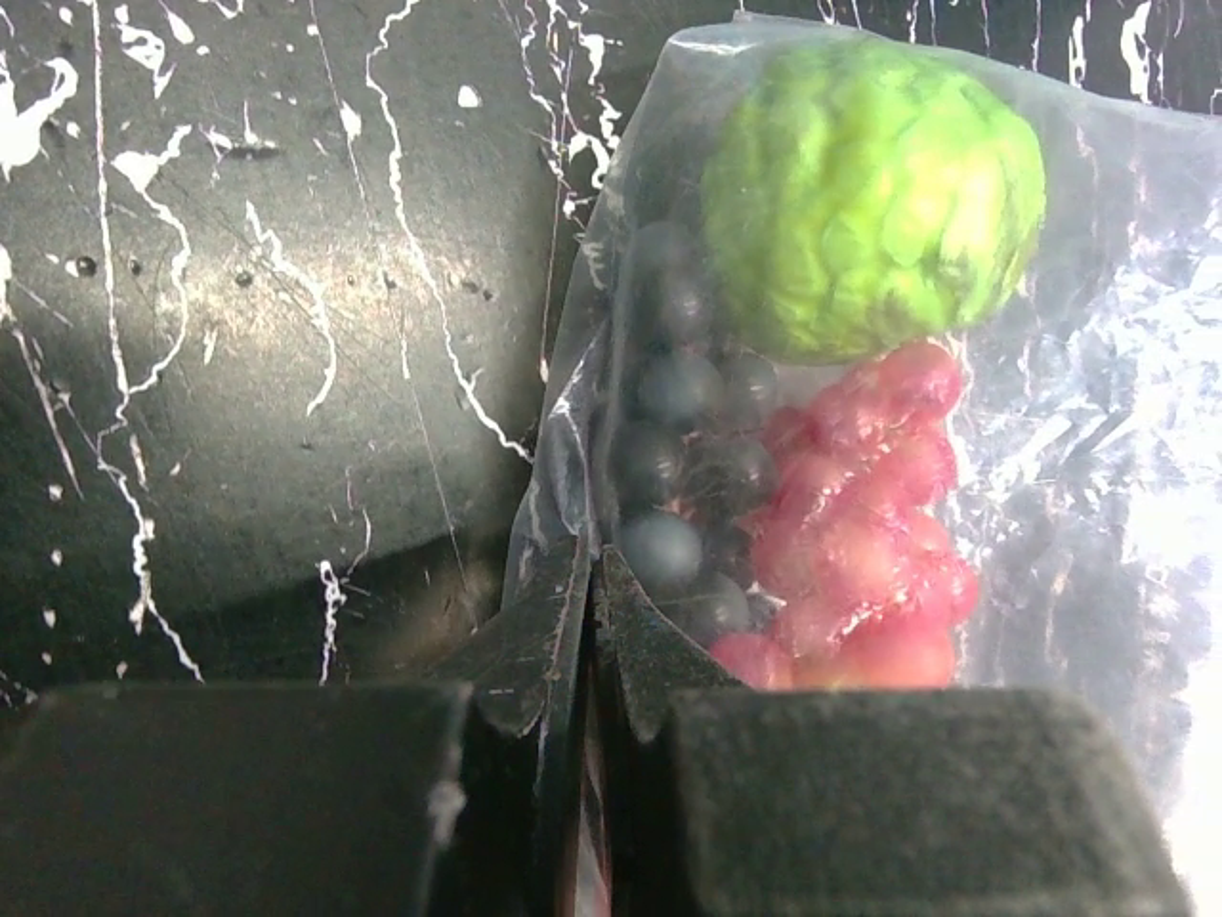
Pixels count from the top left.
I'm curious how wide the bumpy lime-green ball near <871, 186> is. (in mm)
My estimate is 69 mm.
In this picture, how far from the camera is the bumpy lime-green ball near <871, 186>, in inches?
About 5.7 in.
